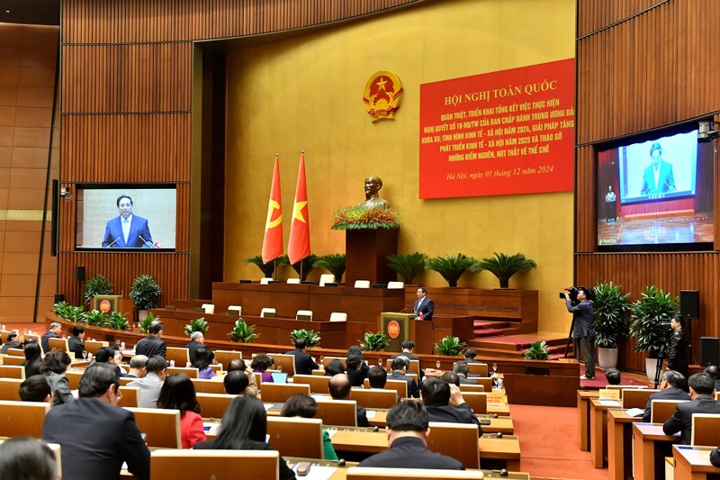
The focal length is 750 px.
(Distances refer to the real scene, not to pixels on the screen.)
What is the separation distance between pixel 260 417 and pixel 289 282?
11.4m

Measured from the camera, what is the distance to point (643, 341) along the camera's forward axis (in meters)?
9.41

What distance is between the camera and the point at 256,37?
1719cm

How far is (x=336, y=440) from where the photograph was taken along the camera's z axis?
3758mm

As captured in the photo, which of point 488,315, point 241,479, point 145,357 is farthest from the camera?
point 488,315

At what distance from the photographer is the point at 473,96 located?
14.2 meters

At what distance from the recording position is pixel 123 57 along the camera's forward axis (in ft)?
57.6

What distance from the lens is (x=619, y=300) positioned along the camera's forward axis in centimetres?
1055

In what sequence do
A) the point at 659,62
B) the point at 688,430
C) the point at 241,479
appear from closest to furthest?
the point at 241,479
the point at 688,430
the point at 659,62

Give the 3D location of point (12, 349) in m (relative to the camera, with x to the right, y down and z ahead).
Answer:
(-3.59, 1.13, 7.71)

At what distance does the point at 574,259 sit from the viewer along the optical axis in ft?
39.0

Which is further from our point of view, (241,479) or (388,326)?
(388,326)

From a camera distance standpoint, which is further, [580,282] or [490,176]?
[490,176]

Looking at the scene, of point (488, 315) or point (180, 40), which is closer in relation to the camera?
point (488, 315)

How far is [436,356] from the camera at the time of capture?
357 inches

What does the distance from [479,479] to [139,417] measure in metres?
1.74

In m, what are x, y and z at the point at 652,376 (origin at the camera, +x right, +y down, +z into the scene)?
(3.79, 1.77, 9.69)

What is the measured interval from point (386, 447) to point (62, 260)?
1550 cm

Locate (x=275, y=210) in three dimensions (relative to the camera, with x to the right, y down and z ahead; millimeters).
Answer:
(-1655, -584, 14688)

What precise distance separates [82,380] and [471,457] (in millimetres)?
1704

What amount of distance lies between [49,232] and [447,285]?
1112 centimetres

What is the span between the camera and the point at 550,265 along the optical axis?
1312 centimetres

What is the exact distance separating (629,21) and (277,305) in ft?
24.4
